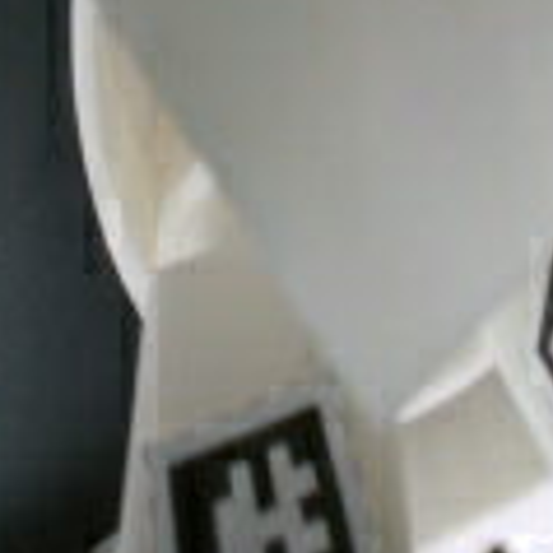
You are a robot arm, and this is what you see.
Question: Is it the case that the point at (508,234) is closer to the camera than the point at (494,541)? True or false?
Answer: True

